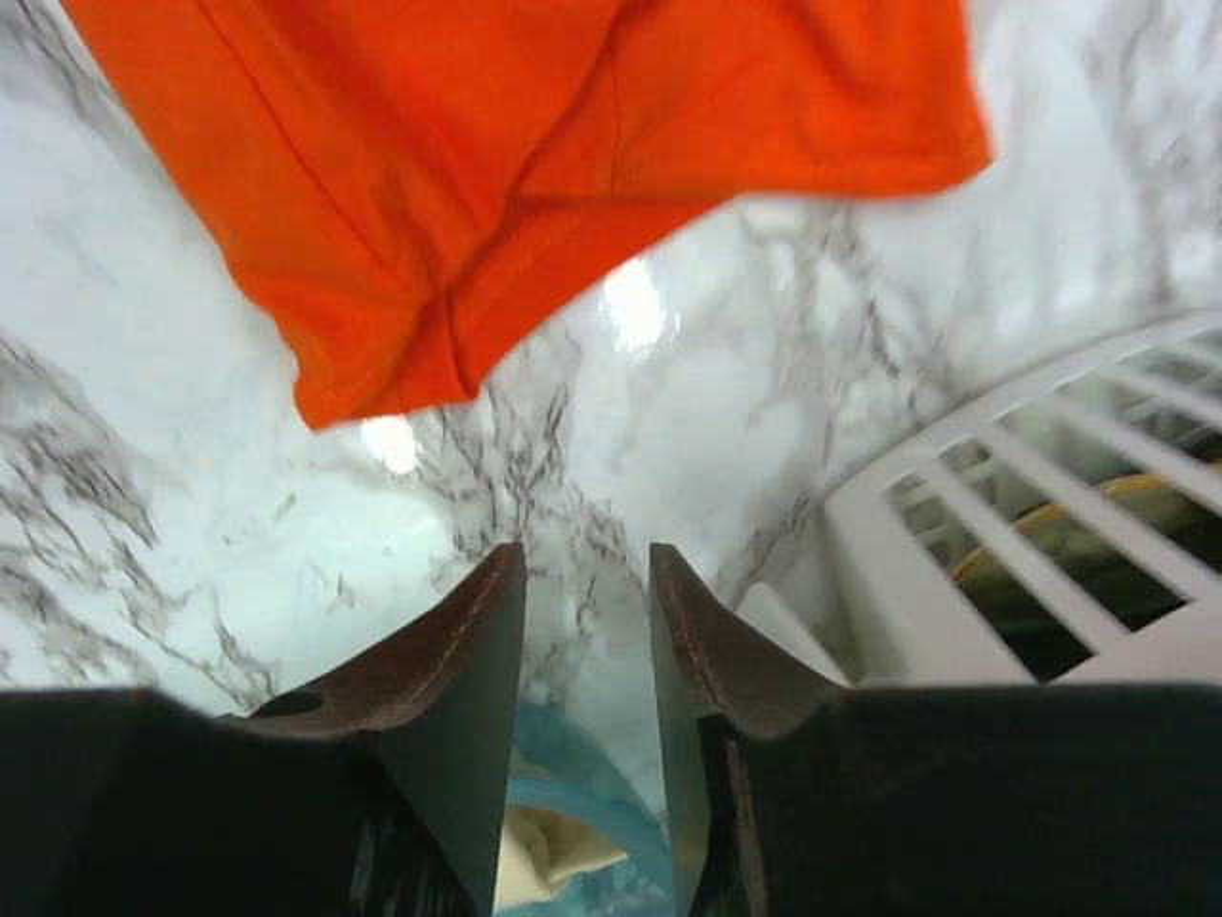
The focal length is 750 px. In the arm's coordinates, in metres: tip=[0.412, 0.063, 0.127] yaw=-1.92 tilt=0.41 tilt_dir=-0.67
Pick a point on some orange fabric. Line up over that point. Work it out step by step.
Orange fabric: at (417, 172)
Going straight down, the gripper lands at: (550, 364)
Error right in the picture ≈ -0.033 m
Error up in the picture ≈ 0.062 m
Picture right, in the arm's axes = (cos(yaw), sin(yaw)) = (cos(-1.92), sin(-1.92)) = (-0.342, -0.940)
Picture up, in the arm's axes = (-sin(yaw), cos(yaw)) = (0.940, -0.342)
Move = error right · picture right + error up · picture up = -0.033 · (-0.342, -0.940) + 0.062 · (0.940, -0.342) = (0.070, 0.010) m
Goal = tip + move = (0.412, 0.063) + (0.070, 0.010) = (0.482, 0.073) m
Distance to move = √(0.070² + 0.010²) = 0.071 m
Lined up to begin with (within 0.02 m)? 0.071 ≥ 0.02, so no
